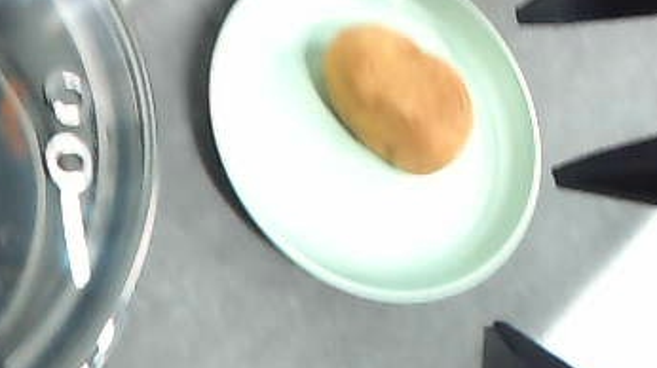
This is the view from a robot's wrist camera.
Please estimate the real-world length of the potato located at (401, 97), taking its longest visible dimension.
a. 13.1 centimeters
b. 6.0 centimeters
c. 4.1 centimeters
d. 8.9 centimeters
d
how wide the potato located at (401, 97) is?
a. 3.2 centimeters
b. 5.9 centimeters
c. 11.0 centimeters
b
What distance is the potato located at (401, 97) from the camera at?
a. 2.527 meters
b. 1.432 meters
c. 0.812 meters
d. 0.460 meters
d
